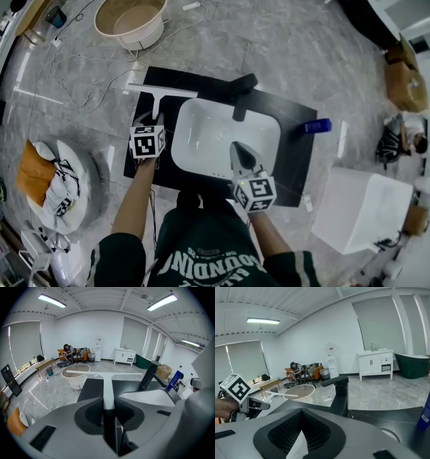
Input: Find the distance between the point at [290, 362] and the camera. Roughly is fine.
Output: 3.7 m
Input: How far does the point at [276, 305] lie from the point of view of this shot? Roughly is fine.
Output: 1.4 m
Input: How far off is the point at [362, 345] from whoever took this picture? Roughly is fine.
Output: 2.4 m
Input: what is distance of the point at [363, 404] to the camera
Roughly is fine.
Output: 1.3 m
